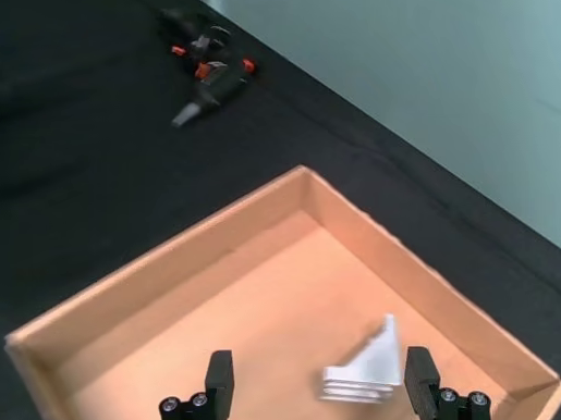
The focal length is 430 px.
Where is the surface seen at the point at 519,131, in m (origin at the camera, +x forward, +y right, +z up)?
(0.573, 0.324, 0.107)

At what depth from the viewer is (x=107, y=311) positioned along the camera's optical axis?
0.798 ft

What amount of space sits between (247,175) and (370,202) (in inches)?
3.94

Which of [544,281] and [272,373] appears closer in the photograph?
[272,373]

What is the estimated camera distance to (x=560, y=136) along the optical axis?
0.534 metres

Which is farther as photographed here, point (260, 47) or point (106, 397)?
point (260, 47)

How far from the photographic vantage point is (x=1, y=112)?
0.371 meters

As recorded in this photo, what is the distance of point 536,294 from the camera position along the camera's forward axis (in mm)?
293

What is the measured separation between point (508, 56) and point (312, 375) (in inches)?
19.50

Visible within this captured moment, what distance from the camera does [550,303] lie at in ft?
0.947

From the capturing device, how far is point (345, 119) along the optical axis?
0.399 meters

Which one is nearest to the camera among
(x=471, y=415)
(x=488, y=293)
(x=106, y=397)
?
(x=471, y=415)

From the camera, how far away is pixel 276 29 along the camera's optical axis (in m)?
0.877

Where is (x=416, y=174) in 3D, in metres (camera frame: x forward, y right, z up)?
(0.357, 0.114, 0.030)

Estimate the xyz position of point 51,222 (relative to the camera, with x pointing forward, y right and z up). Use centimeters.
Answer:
(30.3, -16.1, -0.9)

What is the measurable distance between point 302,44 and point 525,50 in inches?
16.84

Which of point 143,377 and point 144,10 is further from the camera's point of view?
point 144,10

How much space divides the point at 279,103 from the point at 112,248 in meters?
0.205

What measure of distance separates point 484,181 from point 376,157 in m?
0.373

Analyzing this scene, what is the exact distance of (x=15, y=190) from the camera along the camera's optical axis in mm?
318

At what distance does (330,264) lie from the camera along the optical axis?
0.295m

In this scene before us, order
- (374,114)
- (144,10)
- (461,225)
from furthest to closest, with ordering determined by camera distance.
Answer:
(374,114) > (144,10) > (461,225)

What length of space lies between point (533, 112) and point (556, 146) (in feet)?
0.172
